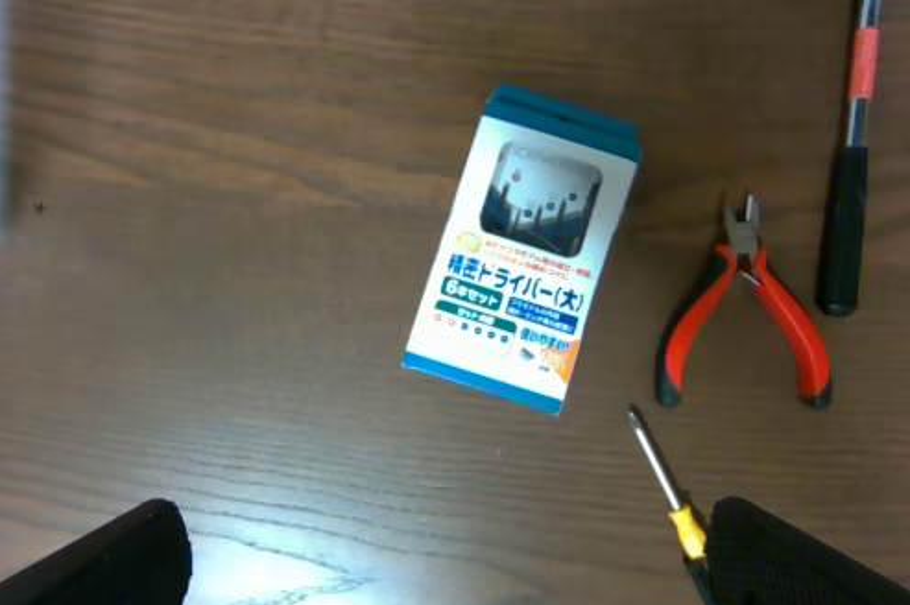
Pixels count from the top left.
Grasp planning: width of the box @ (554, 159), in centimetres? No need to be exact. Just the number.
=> 7
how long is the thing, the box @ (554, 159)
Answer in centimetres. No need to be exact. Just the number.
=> 14
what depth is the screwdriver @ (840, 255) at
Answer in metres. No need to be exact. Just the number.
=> 0.28
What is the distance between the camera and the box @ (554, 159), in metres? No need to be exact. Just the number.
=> 0.28
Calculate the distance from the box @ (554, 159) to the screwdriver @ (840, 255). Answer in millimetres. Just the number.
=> 146
